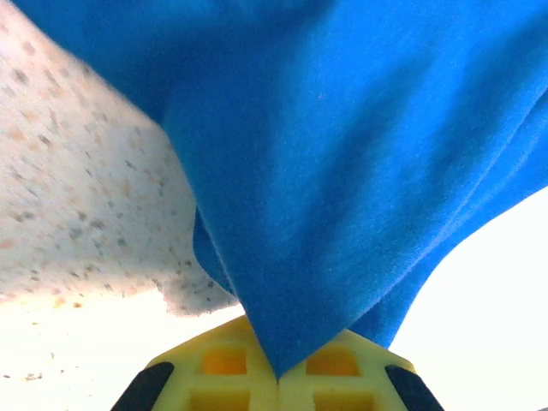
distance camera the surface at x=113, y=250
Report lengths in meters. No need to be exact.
Roughly 0.12 m from the viewpoint.
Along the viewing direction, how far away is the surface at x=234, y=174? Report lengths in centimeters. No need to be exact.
I'd say 10 cm.
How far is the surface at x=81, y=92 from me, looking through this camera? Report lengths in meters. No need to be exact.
Its depth is about 0.11 m.
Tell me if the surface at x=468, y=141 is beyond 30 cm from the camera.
Nope.
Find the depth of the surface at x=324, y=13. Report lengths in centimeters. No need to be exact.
Around 12 cm.
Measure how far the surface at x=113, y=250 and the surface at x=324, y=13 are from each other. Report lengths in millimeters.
Around 115 mm.
